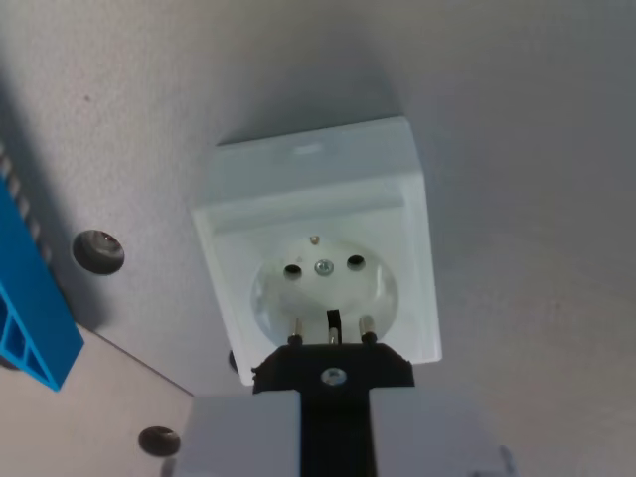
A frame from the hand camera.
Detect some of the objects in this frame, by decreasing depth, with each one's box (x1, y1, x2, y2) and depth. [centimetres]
- blue plastic part: [0, 179, 83, 392]; 20.0 cm
- white power socket: [193, 118, 441, 386]; 15.8 cm

